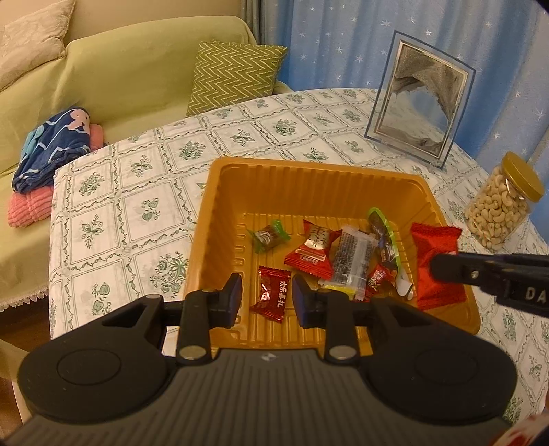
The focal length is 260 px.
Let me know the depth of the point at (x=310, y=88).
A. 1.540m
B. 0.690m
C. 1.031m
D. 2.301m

C

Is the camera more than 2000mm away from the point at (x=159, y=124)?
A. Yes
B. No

B

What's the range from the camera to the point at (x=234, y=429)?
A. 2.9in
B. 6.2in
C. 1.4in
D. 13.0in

C

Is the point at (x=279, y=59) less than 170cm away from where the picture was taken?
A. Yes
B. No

A

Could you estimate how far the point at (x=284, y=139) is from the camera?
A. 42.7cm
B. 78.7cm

A

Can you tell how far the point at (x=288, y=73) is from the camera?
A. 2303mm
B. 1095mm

B

